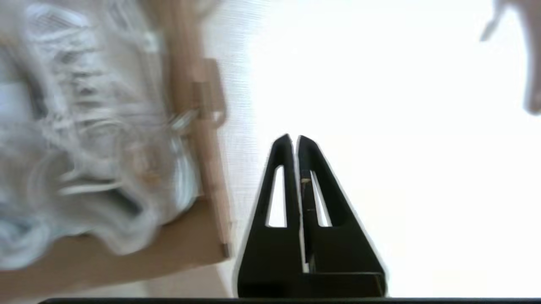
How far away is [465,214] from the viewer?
477 millimetres

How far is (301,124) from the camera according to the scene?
36.5 cm

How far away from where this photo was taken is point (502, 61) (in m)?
0.379

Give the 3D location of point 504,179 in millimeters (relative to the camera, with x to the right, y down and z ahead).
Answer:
(404, 47, 461)

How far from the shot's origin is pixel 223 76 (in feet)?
1.032

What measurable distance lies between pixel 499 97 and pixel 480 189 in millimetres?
160

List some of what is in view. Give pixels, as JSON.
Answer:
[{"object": "box wall", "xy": [198, 127]}]

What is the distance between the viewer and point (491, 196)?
0.472 m

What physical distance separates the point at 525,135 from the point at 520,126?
0.83 inches

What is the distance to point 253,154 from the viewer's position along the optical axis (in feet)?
1.170

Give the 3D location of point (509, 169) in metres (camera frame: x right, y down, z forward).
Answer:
(0.410, 0.030, 0.459)

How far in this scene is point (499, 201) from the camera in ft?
1.555

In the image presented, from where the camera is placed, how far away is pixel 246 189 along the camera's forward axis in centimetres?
36.9

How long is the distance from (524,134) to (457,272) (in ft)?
0.939
